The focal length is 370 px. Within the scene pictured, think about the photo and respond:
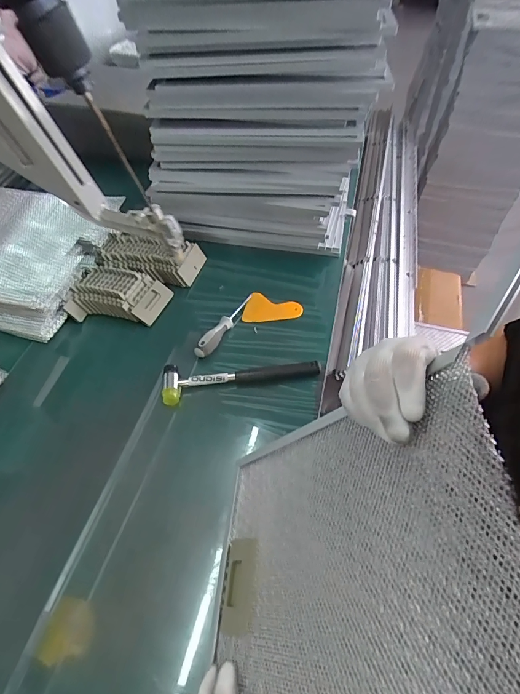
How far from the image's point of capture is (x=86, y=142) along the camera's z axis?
90.0cm

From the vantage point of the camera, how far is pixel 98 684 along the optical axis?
80.9 centimetres

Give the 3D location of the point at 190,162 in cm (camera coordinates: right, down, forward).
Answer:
(-11.7, -31.4, 63.0)

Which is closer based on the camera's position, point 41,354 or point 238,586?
point 238,586

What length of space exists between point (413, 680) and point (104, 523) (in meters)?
0.890

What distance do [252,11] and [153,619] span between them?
1.215 metres

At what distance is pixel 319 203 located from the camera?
2.096ft

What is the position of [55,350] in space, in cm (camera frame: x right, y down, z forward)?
(-38.0, 0.6, 69.0)

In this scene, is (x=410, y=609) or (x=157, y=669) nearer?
(x=410, y=609)

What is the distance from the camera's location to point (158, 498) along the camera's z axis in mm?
1007

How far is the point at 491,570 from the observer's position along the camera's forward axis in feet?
0.683

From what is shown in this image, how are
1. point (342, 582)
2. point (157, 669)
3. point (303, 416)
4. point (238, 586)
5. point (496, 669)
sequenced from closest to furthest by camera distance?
1. point (496, 669)
2. point (342, 582)
3. point (238, 586)
4. point (157, 669)
5. point (303, 416)

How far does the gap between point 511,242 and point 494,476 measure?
1347 mm

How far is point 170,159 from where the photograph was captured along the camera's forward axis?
631 millimetres

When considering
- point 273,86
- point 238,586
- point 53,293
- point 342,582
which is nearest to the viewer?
point 342,582

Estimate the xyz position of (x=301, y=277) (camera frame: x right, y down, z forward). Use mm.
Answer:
(87, -146, 776)

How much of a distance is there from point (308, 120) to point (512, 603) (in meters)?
0.598

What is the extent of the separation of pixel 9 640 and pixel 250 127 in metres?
1.118

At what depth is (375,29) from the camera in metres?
0.452

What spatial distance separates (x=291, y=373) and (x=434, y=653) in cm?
38.8

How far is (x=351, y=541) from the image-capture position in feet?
0.973

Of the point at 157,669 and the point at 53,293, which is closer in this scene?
the point at 53,293

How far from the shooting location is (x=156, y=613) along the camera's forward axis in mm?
932
